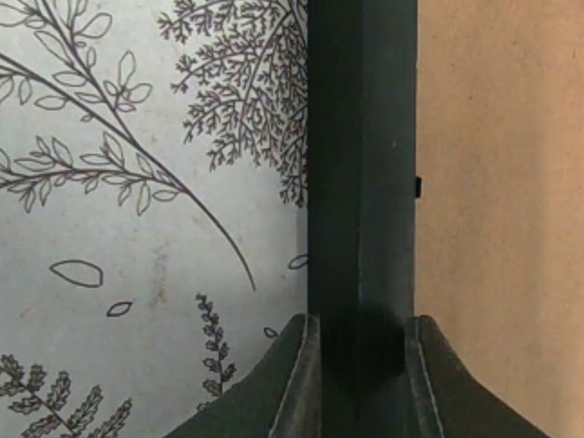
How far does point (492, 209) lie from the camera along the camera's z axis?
6.87 inches

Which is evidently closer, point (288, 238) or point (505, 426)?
point (505, 426)

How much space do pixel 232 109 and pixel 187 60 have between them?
0.039 ft

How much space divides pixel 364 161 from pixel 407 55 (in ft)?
0.079

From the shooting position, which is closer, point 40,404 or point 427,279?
point 40,404

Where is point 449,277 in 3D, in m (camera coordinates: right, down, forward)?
(0.034, 0.013, 0.166)

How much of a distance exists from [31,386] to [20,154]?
3.5 cm

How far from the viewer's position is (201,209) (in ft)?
0.455

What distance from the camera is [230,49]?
0.140 meters

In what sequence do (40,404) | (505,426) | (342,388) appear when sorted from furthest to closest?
(342,388) → (40,404) → (505,426)

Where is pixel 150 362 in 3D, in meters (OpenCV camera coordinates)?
(-0.023, 0.024, 0.135)

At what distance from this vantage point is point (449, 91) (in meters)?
0.164

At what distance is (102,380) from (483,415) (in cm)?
6.6

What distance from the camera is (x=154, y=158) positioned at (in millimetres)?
133

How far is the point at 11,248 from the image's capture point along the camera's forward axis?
12.0 centimetres

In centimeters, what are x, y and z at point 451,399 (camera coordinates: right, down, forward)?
(2.0, 2.3, 9.6)

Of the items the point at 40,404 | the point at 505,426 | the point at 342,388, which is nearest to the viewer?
the point at 505,426

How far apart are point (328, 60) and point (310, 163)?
0.020m

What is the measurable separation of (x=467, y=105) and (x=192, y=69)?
0.064m

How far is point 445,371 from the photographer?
0.108 m

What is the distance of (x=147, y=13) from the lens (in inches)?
5.11

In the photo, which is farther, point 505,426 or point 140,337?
point 140,337

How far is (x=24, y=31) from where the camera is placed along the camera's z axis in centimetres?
11.9
